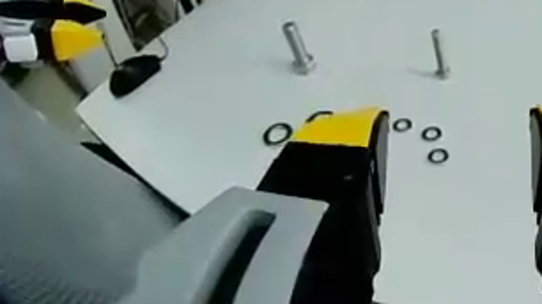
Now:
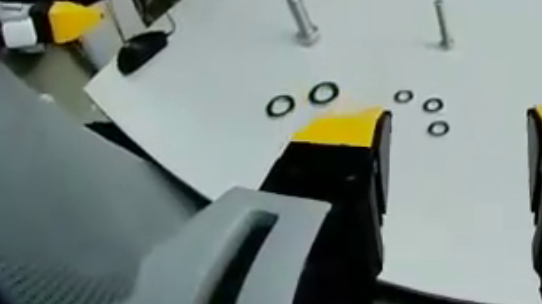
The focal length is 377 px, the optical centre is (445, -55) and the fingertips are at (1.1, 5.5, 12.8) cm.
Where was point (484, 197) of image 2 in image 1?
[483, 217]
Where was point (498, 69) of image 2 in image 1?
[495, 92]
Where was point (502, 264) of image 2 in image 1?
[501, 282]
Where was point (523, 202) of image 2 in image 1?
[525, 209]
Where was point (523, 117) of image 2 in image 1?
[526, 116]
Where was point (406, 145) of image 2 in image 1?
[403, 172]
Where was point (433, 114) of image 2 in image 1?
[431, 142]
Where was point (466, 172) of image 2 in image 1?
[465, 195]
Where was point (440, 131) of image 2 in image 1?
[439, 159]
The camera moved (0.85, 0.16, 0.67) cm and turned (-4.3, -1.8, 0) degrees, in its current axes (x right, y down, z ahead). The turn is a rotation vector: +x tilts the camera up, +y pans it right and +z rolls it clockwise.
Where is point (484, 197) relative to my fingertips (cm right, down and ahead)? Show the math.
Same point in image 1: (483, 217)
Lens distortion: too large to triangulate
Estimated depth ≈ 23.7 cm
Right of the camera ≈ 3.0 cm
Down from the camera ≈ 19.1 cm
Offset = (right, down, depth) − fingertips = (3.0, 19.1, 23.7) − (1.1, 5.5, 12.8) = (1.9, 13.6, 10.9) cm
Between the fingers? no
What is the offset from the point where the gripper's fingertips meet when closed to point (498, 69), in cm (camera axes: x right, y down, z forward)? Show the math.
Same point in image 1: (495, 92)
Lens distortion: small
Without the rotation = (495, 92) rotated by (4.3, 1.8, 0) degrees = (506, 61)
Shift in x = 506 − 498 = 8 px, too small to triangulate
Estimated depth ≈ 36.5 cm
Right of the camera ≈ 5.4 cm
Down from the camera ≈ 12.7 cm
Offset = (right, down, depth) − fingertips = (5.4, 12.7, 36.5) − (1.1, 5.5, 12.8) = (4.3, 7.2, 23.7) cm
Between the fingers? no
